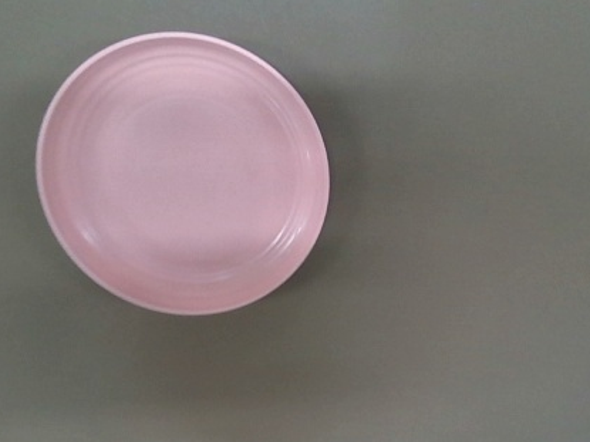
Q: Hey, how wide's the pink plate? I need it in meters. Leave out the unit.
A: 0.195
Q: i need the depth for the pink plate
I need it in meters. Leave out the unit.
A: 0.391
